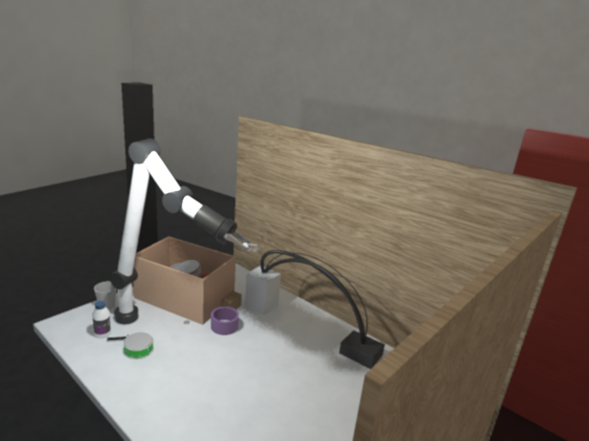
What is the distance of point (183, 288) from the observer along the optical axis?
1397mm

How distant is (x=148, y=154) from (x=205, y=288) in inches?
18.82

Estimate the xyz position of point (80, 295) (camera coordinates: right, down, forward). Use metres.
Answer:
(-1.321, 0.464, 2.575)

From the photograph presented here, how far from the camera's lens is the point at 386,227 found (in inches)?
56.28

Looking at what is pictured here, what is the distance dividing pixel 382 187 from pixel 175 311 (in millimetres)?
803

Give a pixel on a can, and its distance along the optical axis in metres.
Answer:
[138, 344], 1.234 metres

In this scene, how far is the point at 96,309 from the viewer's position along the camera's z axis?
126.7 centimetres

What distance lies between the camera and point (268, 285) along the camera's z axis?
1.464 m

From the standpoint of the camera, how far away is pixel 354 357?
1.321m

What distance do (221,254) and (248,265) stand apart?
0.406 m

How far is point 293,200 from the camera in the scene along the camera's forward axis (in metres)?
1.665

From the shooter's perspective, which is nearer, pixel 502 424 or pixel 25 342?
pixel 502 424

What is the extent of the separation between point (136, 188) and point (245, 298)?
57.1cm

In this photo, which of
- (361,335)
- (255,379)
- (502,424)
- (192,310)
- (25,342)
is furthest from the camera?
(25,342)

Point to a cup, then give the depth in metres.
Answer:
(106,294), 1.400 metres

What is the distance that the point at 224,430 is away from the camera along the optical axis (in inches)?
40.80

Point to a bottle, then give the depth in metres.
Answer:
(101, 321), 1.272 metres

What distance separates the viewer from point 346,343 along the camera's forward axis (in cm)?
133.3

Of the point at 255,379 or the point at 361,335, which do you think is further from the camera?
the point at 361,335

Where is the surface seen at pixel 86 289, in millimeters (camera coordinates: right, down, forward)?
(-1311, 440, 2638)
